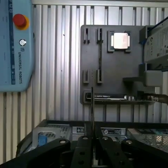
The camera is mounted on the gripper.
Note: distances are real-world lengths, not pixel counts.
Prompt: How far does pixel (25,125) sit from pixel (98,103)?
Response: Roughly 21.5 centimetres

Prompt: Is pixel (98,103) at less than 30 centimetres from the camera?
Response: No

Prompt: Need depth of pixel (11,5) from the camera.
Response: Roughly 34.1 centimetres

Prompt: In this picture, how far from the camera is pixel (133,141)?
Response: Roughly 10.2 centimetres

